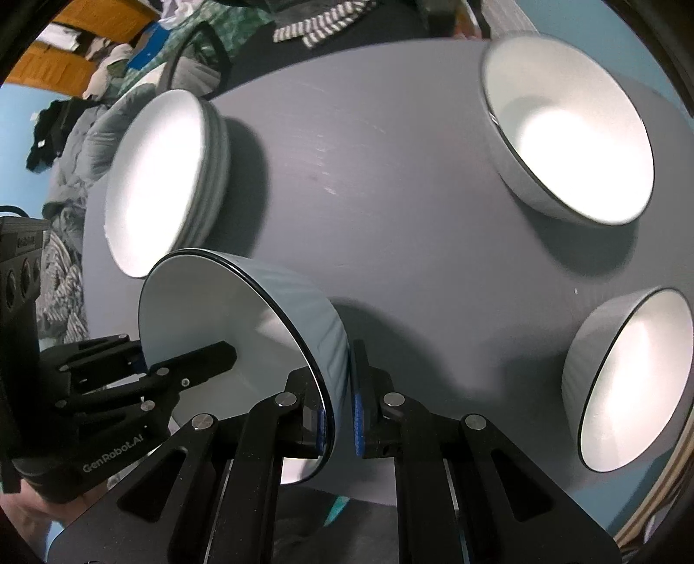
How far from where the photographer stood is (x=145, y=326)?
11.1 cm

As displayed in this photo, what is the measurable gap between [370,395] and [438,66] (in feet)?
0.679

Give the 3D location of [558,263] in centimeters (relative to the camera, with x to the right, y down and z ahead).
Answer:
(13.3, -1.0, 11.9)

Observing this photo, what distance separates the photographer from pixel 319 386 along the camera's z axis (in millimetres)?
76

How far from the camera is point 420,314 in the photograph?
0.151 m

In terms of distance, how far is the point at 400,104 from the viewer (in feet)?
0.483

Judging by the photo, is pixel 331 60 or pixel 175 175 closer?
pixel 331 60

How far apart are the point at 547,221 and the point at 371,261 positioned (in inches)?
4.53

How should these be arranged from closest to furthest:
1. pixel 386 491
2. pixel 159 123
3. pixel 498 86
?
1. pixel 498 86
2. pixel 386 491
3. pixel 159 123

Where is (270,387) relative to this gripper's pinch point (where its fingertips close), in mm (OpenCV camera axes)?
(-39, 23, 8)

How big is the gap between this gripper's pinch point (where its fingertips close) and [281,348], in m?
0.032

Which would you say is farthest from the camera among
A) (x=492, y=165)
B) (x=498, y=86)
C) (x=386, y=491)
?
(x=386, y=491)

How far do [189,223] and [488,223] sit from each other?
0.621 feet

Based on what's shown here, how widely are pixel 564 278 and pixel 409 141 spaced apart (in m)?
0.129

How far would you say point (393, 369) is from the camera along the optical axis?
0.518 feet

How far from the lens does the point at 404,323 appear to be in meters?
0.155

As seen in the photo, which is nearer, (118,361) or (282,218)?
(118,361)

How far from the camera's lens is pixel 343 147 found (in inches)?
6.40

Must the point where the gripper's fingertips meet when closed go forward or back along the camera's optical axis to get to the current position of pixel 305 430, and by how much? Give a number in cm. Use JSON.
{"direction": "back", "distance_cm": 6.6}

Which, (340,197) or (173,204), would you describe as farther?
(173,204)

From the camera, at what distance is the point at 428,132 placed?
143mm

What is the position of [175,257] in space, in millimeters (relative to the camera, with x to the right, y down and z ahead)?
(-68, -9, 97)

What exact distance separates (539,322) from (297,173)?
186 millimetres

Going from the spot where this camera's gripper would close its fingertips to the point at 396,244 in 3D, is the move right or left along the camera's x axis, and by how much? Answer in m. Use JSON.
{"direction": "right", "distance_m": 0.034}

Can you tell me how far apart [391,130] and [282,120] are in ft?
0.284

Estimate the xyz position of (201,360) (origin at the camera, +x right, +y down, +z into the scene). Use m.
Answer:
(-0.071, 0.042, 0.122)

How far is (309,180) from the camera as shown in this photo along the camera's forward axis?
0.563ft
